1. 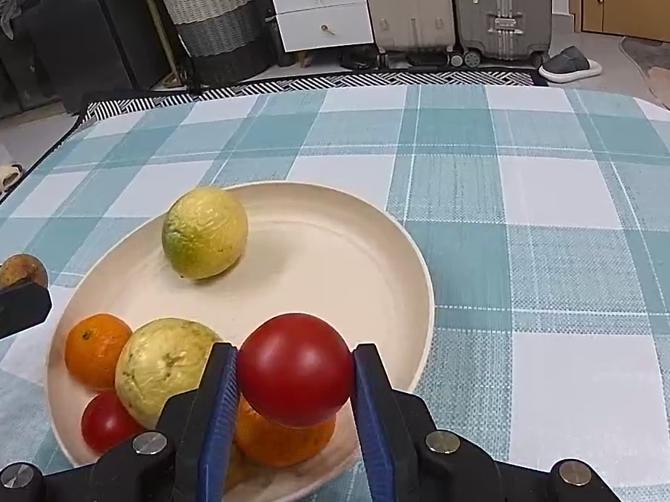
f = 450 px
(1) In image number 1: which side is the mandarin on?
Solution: left
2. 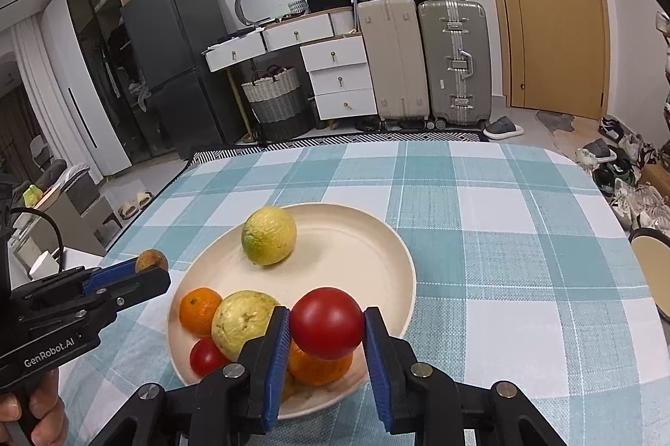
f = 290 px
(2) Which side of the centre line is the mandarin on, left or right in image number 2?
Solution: left
